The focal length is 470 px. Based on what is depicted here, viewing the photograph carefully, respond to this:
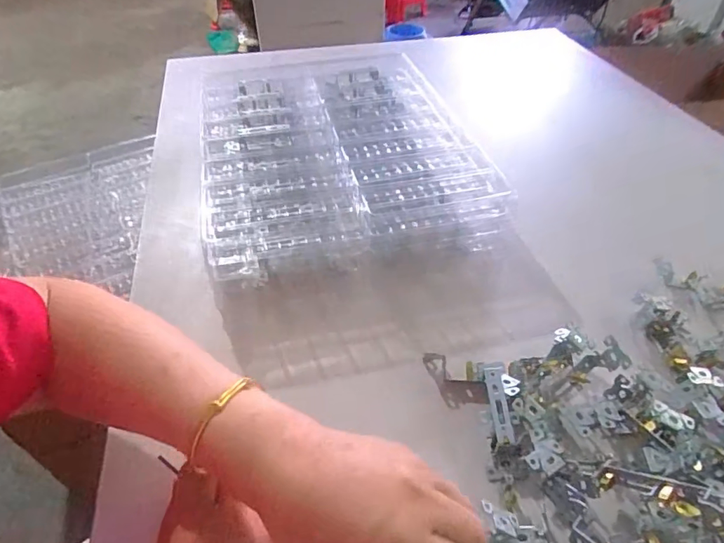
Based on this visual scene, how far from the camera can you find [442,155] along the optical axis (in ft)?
2.036

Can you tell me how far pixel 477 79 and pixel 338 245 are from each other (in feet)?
3.005

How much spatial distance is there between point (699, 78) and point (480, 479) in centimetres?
259.3

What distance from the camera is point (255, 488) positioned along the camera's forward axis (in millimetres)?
250

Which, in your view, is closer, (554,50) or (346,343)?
(346,343)

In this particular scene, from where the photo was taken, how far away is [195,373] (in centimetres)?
29.6

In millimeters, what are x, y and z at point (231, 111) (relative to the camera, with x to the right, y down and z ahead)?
(-195, -239, 699)

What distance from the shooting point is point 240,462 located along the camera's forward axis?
0.840 ft

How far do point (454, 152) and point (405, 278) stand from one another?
0.190 metres

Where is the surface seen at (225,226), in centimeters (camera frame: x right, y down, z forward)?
(-15.1, -4.9, 51.9)

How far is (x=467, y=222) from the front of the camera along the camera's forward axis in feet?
1.753

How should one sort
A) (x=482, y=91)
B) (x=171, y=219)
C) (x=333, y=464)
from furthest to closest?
1. (x=482, y=91)
2. (x=171, y=219)
3. (x=333, y=464)

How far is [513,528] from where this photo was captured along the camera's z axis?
1.037ft

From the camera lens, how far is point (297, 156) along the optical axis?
2.030 ft

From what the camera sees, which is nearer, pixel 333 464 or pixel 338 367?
pixel 333 464

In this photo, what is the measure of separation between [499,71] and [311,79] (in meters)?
0.648

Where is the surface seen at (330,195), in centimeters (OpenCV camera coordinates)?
(-3.8, -9.1, 55.9)

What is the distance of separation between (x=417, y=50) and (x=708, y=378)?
0.988m

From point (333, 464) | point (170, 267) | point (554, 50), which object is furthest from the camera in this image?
point (554, 50)

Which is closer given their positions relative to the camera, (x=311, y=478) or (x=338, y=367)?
(x=311, y=478)

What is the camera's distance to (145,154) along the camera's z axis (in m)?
1.015

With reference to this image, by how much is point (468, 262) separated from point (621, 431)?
235 mm

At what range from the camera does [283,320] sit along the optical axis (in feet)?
1.620
